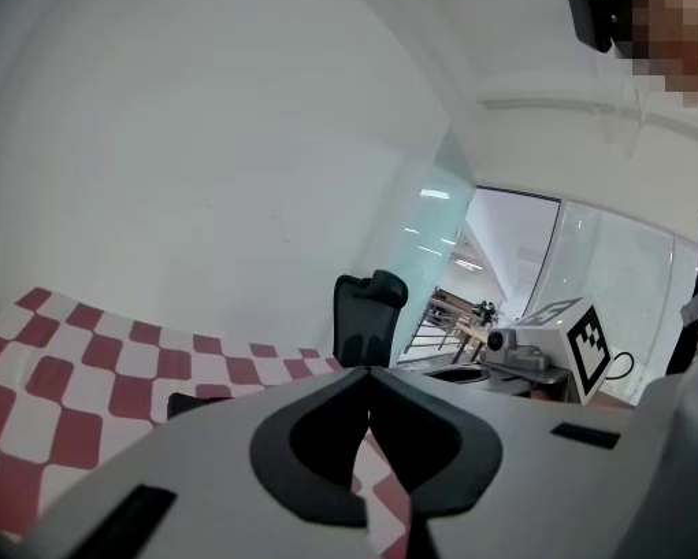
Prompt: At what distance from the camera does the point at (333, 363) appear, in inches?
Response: 24.0 in, roughly.

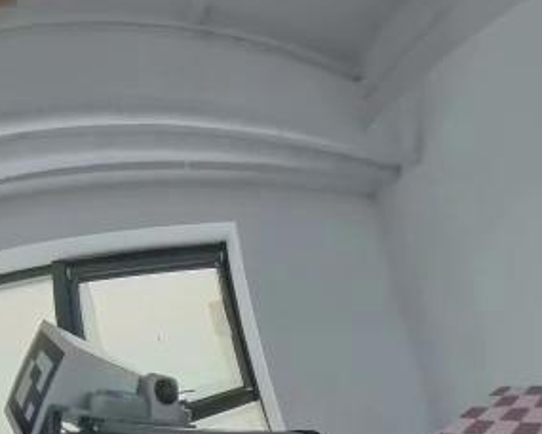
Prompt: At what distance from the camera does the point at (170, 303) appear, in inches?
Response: 64.8 in, roughly.

